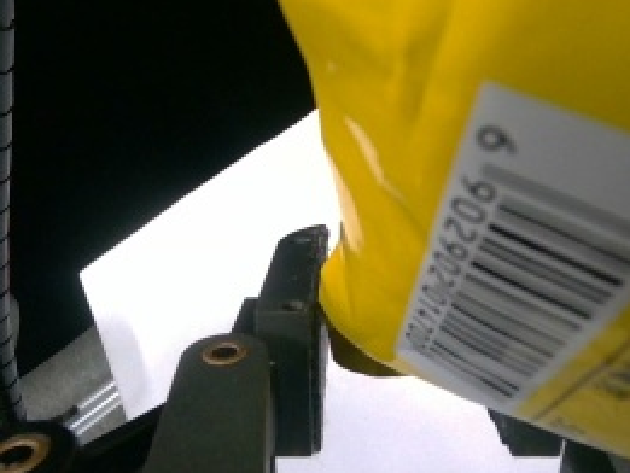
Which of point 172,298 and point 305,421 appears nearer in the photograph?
point 305,421

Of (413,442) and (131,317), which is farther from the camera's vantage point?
(131,317)

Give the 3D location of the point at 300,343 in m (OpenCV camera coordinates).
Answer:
(-0.002, 0.017, 0.082)

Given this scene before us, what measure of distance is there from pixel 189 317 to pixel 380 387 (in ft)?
0.485

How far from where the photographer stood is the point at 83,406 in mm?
1353

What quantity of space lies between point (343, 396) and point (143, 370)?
0.140m

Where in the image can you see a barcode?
(566, 203)

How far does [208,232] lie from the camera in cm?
40.1

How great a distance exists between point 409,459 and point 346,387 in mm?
51

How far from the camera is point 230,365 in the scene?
74mm

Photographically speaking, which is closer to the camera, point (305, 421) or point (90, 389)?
point (305, 421)

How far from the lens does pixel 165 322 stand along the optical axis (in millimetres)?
352

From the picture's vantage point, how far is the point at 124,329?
14.40 inches

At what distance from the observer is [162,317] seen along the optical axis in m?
0.358

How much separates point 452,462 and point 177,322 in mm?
202

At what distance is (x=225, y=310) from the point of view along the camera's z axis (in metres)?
0.336

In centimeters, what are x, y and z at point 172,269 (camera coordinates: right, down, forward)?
(-10.2, 2.4, 38.8)

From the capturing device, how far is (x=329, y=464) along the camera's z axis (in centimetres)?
23.7
